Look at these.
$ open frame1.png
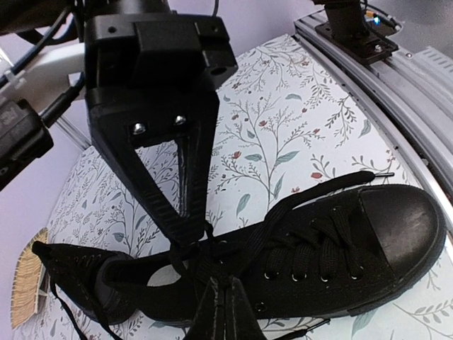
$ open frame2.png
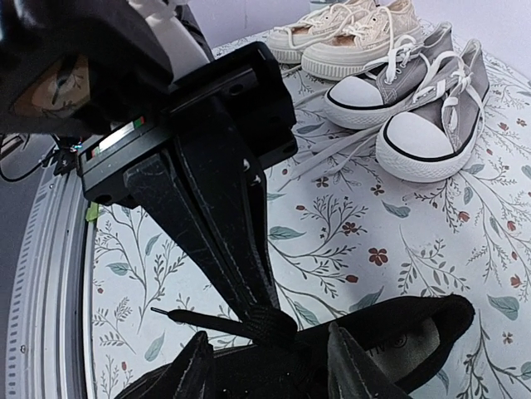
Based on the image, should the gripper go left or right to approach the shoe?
Right
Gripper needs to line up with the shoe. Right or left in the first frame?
Left
